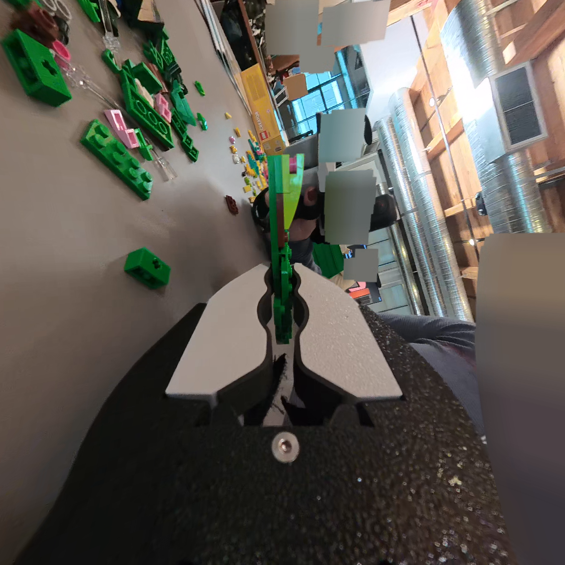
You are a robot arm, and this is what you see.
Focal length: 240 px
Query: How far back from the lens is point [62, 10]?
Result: 10.1 cm
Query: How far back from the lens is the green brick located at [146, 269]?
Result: 9.8 cm
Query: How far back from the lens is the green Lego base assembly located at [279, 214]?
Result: 11.0 cm
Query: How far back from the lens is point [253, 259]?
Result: 27.6 cm
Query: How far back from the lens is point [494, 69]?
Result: 219.2 cm
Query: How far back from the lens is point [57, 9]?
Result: 9.8 cm
